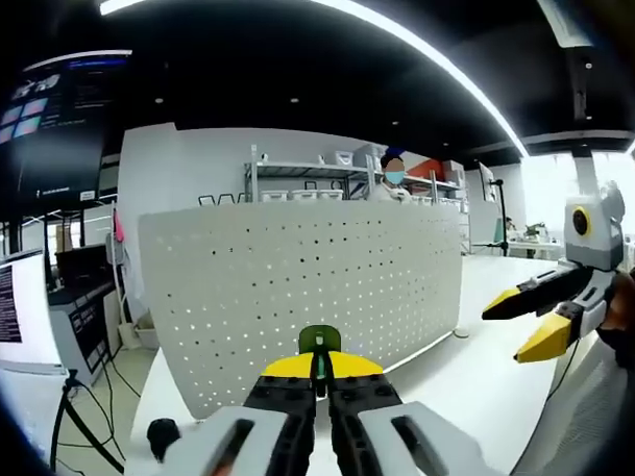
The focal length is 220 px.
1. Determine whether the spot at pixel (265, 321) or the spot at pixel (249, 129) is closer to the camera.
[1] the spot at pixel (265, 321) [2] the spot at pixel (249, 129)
[1]
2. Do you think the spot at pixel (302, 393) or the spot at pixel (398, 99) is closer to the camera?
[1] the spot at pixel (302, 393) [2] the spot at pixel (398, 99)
[1]
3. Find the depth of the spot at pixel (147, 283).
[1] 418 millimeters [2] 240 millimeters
[2]
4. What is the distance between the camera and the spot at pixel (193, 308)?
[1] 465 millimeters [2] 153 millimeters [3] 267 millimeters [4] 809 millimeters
[3]
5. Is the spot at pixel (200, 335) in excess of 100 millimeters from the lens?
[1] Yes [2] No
[1]
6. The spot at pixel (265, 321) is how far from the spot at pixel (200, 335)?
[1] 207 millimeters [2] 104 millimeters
[2]
